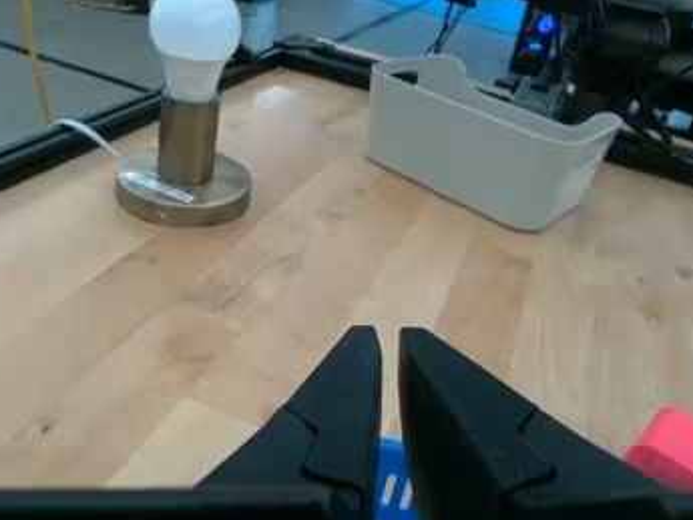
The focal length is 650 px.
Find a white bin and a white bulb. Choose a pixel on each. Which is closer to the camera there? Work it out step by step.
White bin: at (511, 161), depth ≈ 50.4 cm
White bulb: at (193, 21), depth ≈ 40.2 cm
Comparison: 40.2 < 50.4
Closer to the camera: white bulb
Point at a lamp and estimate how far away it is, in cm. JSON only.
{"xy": [181, 181], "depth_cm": 46.2}
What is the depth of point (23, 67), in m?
3.004
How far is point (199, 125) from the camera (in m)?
0.444
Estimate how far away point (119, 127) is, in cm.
54.7
